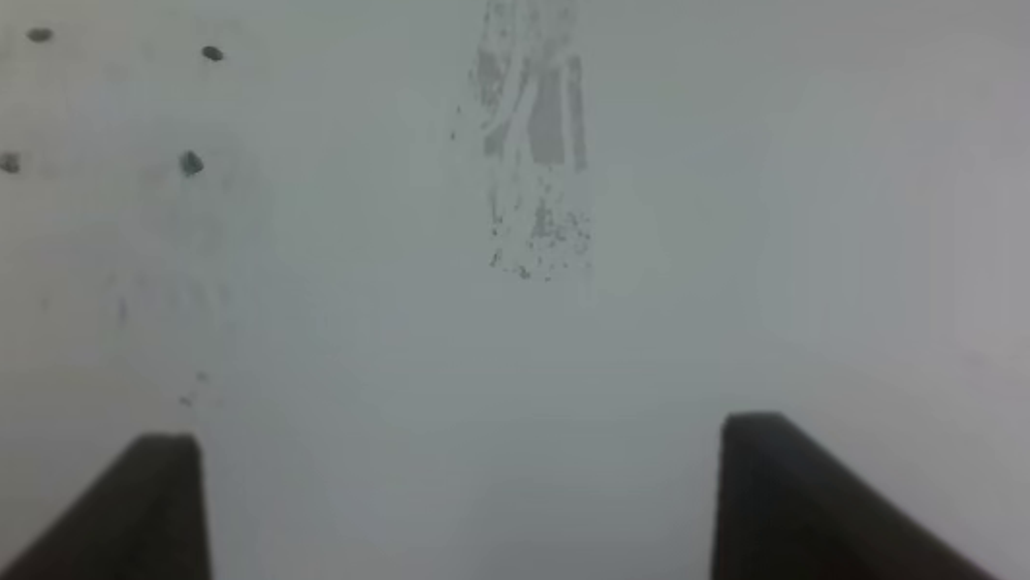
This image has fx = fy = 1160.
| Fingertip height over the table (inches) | 10 |
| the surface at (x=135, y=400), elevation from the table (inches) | 0 |
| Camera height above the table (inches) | 14 |
